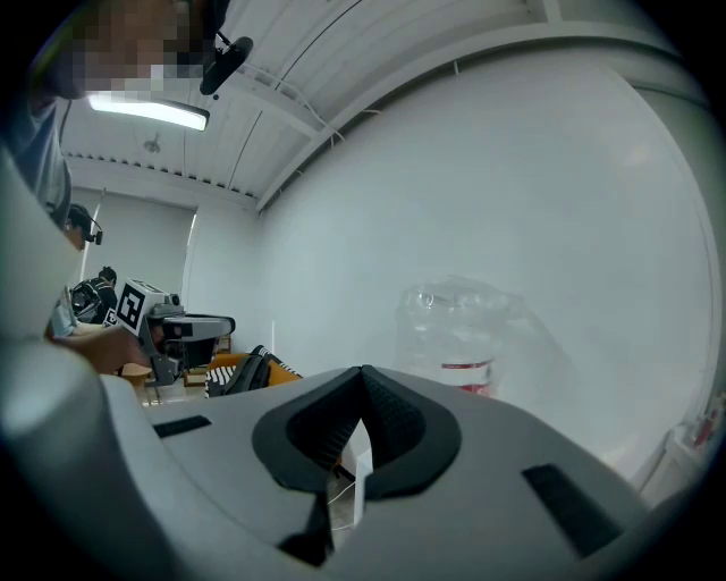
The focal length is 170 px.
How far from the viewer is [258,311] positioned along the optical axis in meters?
2.124

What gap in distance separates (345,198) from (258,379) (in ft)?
4.867

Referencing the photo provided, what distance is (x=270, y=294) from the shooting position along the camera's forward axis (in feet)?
5.953

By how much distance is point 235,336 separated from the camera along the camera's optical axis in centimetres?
209.8

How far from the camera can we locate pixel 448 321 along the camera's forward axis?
30.4cm

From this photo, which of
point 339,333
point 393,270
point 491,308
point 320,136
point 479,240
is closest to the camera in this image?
point 491,308

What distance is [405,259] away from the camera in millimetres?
742

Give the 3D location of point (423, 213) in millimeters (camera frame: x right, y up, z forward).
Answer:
(261, 321, 697)

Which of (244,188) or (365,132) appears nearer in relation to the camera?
(365,132)

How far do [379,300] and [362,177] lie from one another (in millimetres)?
783

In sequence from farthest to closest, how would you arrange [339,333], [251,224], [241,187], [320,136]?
[251,224]
[241,187]
[320,136]
[339,333]

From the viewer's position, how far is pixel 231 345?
2.037m

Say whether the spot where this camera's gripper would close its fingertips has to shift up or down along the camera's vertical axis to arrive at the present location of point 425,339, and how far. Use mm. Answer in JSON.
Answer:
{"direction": "down", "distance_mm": 51}

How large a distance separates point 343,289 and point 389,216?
485 mm

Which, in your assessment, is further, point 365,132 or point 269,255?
point 269,255

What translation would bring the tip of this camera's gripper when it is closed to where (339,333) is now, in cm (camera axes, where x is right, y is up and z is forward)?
(-13.7, -22.0, 87.9)

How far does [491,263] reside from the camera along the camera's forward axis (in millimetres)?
503

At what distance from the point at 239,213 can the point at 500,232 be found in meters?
3.131

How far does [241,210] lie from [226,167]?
0.776 m

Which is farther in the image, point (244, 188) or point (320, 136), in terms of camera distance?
point (244, 188)

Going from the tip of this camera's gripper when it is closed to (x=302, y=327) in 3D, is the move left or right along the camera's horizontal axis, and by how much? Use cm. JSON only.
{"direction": "left", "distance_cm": 47.3}

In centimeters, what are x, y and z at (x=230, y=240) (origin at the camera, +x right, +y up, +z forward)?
(-198.9, 70.1, 213.3)

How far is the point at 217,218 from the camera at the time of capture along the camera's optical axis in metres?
1.973

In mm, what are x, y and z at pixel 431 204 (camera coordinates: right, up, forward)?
(293, 357, 674)

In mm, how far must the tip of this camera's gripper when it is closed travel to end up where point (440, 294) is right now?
272

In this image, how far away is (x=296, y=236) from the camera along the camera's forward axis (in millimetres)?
1494

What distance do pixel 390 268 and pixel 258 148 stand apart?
77.91 inches
